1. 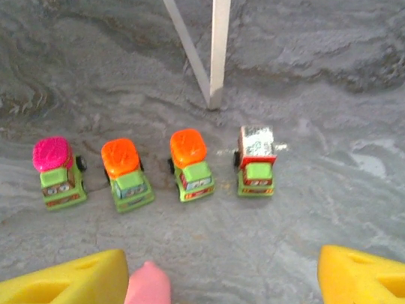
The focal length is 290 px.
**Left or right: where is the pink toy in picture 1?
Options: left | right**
left

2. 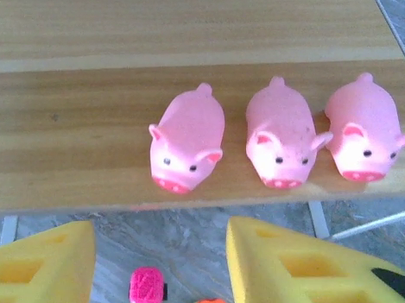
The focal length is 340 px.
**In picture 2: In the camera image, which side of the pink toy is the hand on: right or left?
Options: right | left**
left

